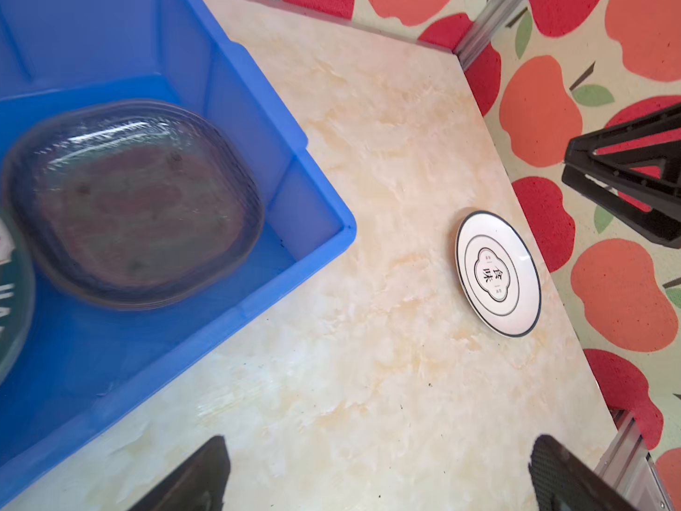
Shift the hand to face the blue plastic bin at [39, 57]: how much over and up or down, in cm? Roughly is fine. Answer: 24 cm left / 12 cm up
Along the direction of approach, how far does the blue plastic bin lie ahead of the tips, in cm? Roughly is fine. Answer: 20 cm
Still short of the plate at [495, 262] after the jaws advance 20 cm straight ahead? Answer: yes
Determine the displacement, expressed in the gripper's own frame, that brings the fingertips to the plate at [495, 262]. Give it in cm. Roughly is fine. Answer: 18 cm right / 11 cm down / 37 cm forward
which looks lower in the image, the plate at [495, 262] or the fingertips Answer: the fingertips
